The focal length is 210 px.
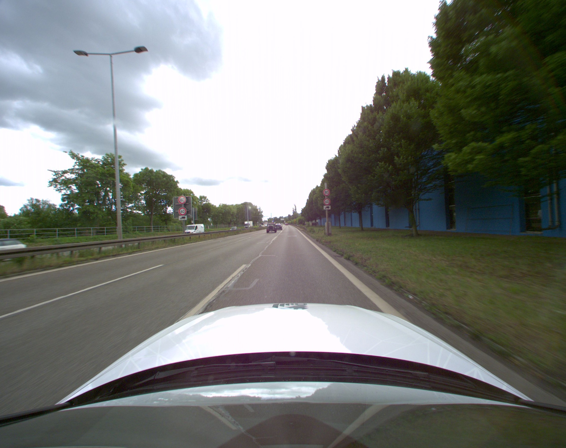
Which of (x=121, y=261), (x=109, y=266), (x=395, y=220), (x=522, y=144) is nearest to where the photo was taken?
(x=522, y=144)

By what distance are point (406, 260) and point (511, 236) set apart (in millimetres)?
11930

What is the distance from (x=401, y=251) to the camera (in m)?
9.03

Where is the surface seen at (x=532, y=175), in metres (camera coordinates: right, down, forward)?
(7.18, -1.35, 6.19)

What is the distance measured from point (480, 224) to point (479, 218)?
444 mm

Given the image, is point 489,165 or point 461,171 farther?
point 489,165

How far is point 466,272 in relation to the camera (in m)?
5.43

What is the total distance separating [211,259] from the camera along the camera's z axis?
945 cm

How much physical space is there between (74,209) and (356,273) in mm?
41045

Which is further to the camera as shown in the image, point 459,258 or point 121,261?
point 121,261

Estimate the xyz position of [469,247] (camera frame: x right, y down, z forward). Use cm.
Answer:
(810, 109, 939)

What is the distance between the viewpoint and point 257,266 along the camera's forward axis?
303 inches

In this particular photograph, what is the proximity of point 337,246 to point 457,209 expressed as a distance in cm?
1431

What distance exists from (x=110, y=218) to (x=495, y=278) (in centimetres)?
4816

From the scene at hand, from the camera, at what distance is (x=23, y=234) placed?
79.8 ft

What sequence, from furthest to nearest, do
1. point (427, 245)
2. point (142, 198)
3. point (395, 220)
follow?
point (142, 198) → point (395, 220) → point (427, 245)

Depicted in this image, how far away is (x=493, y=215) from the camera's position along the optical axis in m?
15.8

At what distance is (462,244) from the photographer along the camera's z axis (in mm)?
10151

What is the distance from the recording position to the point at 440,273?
5298mm

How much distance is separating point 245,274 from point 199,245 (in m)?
11.5

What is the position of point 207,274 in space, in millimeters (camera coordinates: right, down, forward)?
(-2440, 1575, 6506)

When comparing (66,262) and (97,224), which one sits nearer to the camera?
(66,262)

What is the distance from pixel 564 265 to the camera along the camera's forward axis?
5467mm
